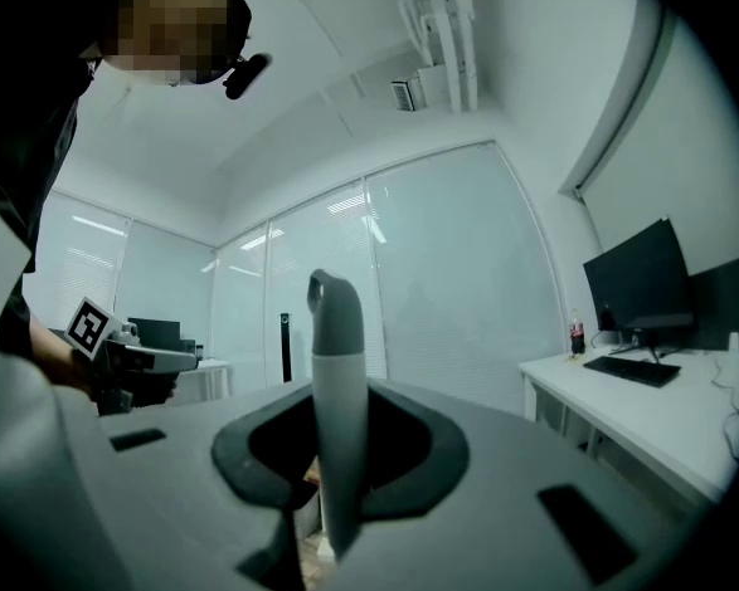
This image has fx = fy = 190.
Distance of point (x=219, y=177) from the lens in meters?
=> Roughly 2.20 meters from the viewpoint.
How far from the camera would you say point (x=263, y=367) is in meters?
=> Estimated at 1.63 meters.
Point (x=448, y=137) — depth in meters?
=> It's roughly 1.26 meters from the lens.
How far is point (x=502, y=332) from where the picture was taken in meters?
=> It's 1.03 meters away.
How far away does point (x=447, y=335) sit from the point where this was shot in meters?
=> The camera is 1.14 meters from point (x=447, y=335).
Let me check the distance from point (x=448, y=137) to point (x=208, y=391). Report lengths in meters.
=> The distance is about 3.79 meters.
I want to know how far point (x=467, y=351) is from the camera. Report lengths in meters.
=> Around 1.09 meters.
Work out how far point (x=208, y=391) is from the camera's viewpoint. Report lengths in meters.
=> The camera is 1.80 meters from point (x=208, y=391).
